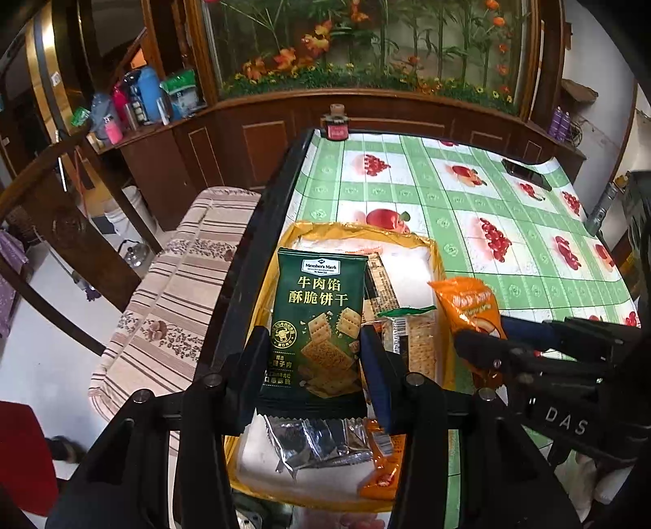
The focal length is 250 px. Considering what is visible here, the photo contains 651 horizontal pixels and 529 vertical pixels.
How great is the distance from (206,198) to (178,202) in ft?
2.689

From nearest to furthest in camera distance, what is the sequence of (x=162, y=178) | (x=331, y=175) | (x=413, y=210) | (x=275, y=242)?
(x=275, y=242) → (x=413, y=210) → (x=331, y=175) → (x=162, y=178)

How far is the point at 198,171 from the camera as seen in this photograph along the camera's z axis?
125.2 centimetres

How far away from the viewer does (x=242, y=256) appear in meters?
0.349

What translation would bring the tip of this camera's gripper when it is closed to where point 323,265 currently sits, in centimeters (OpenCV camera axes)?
(0.6, -3.5, 0.5)

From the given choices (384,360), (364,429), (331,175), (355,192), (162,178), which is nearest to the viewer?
(384,360)

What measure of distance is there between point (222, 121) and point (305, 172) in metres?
1.026

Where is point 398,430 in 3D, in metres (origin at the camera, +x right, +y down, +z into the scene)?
(0.026, 0.051, 0.063)

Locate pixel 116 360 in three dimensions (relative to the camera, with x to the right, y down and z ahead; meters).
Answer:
(-0.416, 0.198, 0.383)

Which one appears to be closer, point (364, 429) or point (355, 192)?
point (364, 429)

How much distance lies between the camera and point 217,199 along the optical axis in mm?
715

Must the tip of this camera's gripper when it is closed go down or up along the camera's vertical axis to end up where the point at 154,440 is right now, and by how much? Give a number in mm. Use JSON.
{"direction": "down", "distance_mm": 18}

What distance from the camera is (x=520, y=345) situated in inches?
3.55

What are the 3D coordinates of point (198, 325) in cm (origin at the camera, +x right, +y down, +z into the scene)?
(-23.7, 12.1, 47.2)

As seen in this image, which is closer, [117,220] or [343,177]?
[343,177]

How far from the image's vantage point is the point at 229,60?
91.6 centimetres

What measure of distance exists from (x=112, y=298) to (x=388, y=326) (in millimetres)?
652

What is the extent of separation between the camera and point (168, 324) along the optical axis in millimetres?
465

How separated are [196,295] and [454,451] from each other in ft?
1.798

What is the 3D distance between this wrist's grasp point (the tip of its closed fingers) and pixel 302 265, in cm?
3.6

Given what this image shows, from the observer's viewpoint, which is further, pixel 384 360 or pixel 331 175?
pixel 331 175

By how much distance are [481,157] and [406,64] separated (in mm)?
833

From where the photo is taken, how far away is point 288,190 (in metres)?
0.397

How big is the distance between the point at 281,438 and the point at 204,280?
46.3 cm

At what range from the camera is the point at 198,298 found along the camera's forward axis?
516 mm

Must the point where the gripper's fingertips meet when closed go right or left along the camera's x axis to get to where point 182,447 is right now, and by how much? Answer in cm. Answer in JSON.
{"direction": "left", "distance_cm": 3.4}

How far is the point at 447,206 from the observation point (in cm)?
38.2
